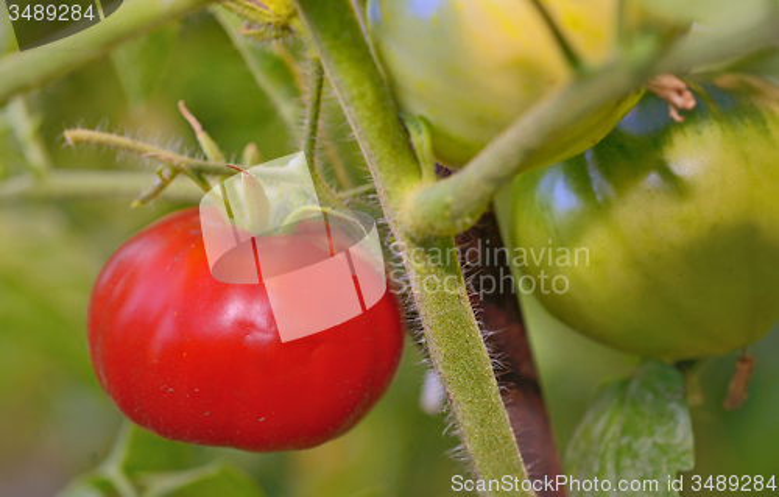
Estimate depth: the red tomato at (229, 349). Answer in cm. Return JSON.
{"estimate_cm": 22.4}
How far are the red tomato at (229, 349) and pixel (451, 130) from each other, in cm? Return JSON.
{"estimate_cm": 6.9}
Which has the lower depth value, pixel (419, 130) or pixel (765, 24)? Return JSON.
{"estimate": "pixel (765, 24)"}
